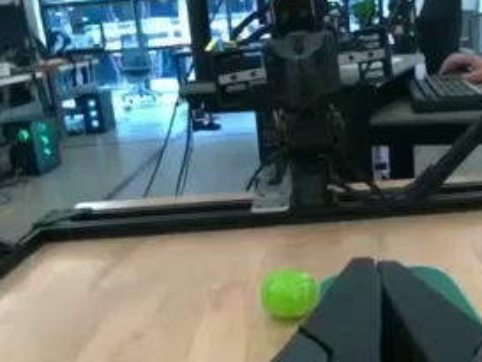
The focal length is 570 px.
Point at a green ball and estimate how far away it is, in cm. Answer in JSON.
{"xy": [292, 294], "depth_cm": 49.5}
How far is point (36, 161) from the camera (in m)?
4.138
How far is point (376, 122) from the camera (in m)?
1.094
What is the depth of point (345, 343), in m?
0.072
